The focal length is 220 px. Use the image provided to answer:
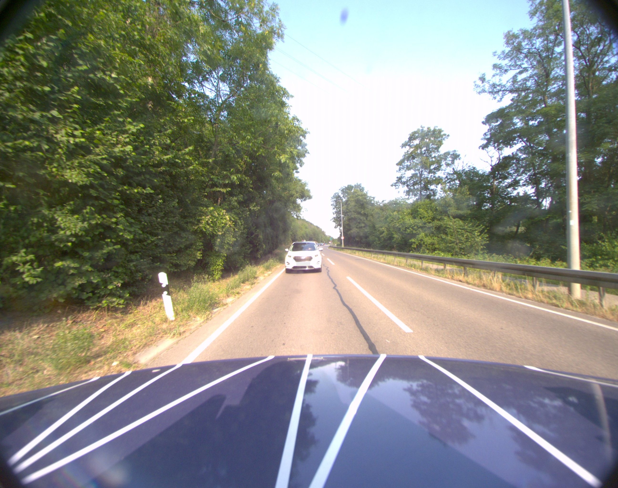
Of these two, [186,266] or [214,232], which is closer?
[186,266]

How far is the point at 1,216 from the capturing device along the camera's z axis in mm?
2822

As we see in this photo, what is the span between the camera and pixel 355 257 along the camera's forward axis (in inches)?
888

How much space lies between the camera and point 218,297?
6.38m

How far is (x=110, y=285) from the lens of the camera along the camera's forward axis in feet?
15.0

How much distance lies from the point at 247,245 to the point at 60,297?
9.45 meters

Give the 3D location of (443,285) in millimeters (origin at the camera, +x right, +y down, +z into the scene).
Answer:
(4893, 1442, 7973)

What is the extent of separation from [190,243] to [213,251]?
109 centimetres

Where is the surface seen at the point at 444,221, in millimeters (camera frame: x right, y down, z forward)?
(11900, -2214, 19273)

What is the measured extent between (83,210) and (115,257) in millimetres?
1053

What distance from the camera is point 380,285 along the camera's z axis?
8259 mm

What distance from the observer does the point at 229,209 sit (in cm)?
955

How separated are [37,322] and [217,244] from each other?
507 centimetres

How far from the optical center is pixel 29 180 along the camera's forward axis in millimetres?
2667

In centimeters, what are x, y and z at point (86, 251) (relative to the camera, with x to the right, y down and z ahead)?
(-405, 9, 393)

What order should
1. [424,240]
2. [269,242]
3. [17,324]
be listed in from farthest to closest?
[424,240], [269,242], [17,324]

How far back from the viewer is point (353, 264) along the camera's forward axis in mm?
16230

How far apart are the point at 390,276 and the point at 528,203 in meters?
22.5

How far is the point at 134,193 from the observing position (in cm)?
502

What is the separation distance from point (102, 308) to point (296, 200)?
48.8 feet

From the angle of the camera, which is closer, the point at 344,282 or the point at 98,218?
the point at 98,218

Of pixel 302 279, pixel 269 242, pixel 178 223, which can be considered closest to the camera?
pixel 178 223

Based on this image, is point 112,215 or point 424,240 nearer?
point 112,215
